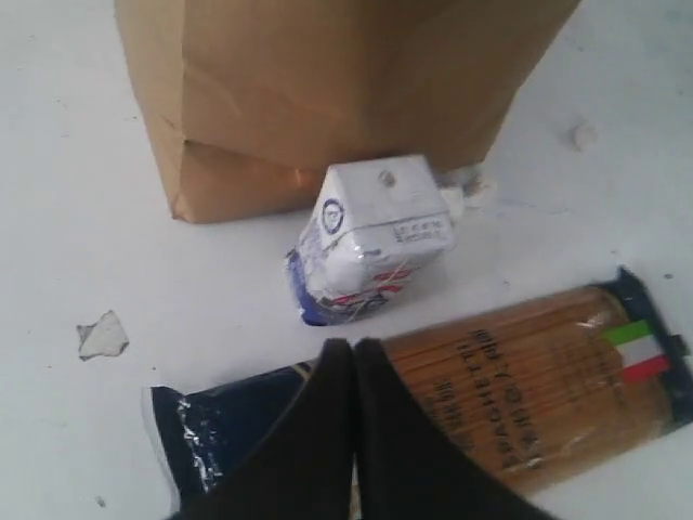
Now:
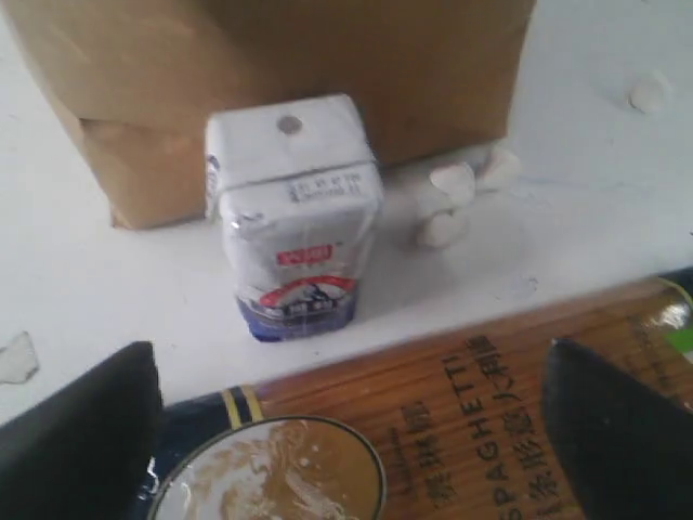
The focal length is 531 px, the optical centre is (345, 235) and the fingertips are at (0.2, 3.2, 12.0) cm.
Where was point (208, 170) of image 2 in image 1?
[327, 208]
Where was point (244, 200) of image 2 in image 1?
[365, 238]
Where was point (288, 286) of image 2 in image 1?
[363, 292]
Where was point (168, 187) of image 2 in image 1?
[242, 197]
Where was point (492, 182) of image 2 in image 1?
[477, 202]
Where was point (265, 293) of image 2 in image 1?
[345, 295]
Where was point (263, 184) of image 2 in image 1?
[376, 226]
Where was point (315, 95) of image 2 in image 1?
[399, 154]
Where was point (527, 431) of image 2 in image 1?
[518, 401]
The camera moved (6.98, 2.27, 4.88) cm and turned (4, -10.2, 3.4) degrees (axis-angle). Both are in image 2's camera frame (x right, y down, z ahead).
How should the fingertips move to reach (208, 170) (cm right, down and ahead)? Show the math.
Same point in image 1: (327, 208)
Lens distortion: small
Without the rotation = (327, 208) rotated by (-4, 10.2, -3.4) degrees = (422, 243)
Parallax in x = 422 − 208 = 214 px
Pixels from centre = 422 − 345 = 77 px
Depth = (focal length × move right − pixels from centre × move ahead) / parallax = (531 × 6.98 − 77 × 4.88) / 214 = (3706.38 − 375.76) / 214 = 3330.62 / 214 = 15.6 cm
Right of the camera = (x − centre x) × depth / focal length = (208 − 345) × 15.6 / 531 = -4.0 cm
Down from the camera = (y − centre y) × depth / focal length = (170 − 235) × 15.6 / 531 = -1.9 cm
From the fingertips = (right, down, depth) − fingertips = (-4.0, -1.9, 15.6) − (0.2, 3.2, 12.0) = (-4.2, -5.1, 3.6) cm
If I closed now, would that point be between the fingertips? no
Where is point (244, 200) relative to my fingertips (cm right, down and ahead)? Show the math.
Same point in image 1: (365, 238)
Lens distortion: small
Without the rotation = (365, 238) rotated by (-4, 10.2, -3.4) degrees = (463, 272)
Parallax in x = 463 − 244 = 219 px
Pixels from centre = 463 − 345 = 118 px
Depth = (focal length × move right − pixels from centre × move ahead) / parallax = (531 × 6.98 − 118 × 4.88) / 219 = (3706.38 − 575.84) / 219 = 3130.54 / 219 = 14.3 cm
Right of the camera = (x − centre x) × depth / focal length = (244 − 345) × 14.3 / 531 = -2.7 cm
Down from the camera = (y − centre y) × depth / focal length = (200 − 235) × 14.3 / 531 = -0.9 cm
From the fingertips = (right, down, depth) − fingertips = (-2.7, -0.9, 14.3) − (0.2, 3.2, 12.0) = (-2.9, -4.1, 2.3) cm
If I closed now, would that point be between the fingertips? no
